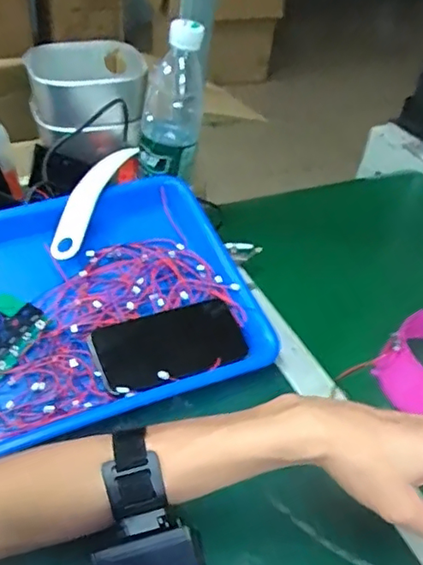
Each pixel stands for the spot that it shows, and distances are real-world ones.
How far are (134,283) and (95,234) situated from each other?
0.07 meters

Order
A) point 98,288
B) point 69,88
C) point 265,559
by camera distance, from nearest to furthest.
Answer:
point 265,559 < point 98,288 < point 69,88

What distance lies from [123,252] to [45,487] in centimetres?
29.5

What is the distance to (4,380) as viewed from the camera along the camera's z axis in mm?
467

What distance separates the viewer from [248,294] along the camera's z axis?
558 millimetres

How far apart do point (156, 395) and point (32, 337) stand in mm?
128

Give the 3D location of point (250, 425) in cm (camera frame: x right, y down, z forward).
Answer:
(2.4, 9.0, 33.9)

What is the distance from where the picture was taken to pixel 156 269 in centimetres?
56.8

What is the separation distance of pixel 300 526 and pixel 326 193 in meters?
0.61

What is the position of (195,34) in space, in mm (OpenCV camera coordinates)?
(-18, -239, 576)

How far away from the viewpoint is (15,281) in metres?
0.56

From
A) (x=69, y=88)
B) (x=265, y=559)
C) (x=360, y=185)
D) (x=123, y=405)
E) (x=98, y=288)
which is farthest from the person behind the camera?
(x=360, y=185)

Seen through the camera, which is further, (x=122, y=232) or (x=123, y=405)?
(x=122, y=232)

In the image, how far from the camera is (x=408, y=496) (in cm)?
33.2

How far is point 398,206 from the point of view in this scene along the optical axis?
0.95m

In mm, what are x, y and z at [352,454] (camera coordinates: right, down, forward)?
(85, 106, 335)

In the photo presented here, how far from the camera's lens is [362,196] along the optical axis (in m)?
0.93

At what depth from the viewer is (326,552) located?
39.8 cm

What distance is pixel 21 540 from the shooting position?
0.33 m

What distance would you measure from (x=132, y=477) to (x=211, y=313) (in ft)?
0.79

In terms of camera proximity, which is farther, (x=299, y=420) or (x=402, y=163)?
(x=402, y=163)

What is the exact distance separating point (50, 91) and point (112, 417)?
39.9 cm

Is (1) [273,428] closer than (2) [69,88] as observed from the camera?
Yes
